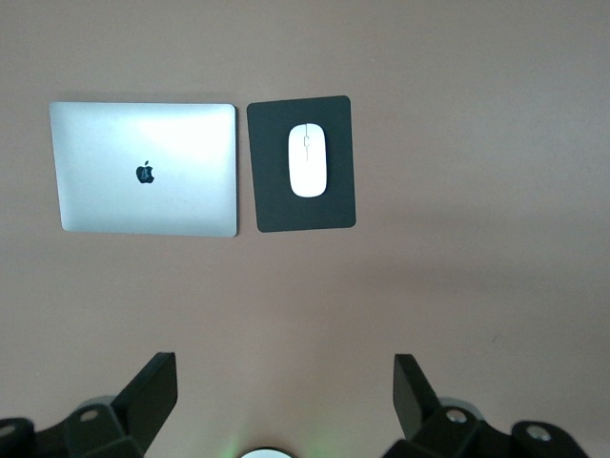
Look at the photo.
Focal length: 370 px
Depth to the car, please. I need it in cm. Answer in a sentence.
I can't find the car in this picture.

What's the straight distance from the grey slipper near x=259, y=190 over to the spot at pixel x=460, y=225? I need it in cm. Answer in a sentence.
No grey slipper in view, so I can't say.

In this picture, how far from the camera is the mouse? I need it in cm. Answer in a sentence.
In this image, the depth of the mouse is roughly 58.0 centimetres.

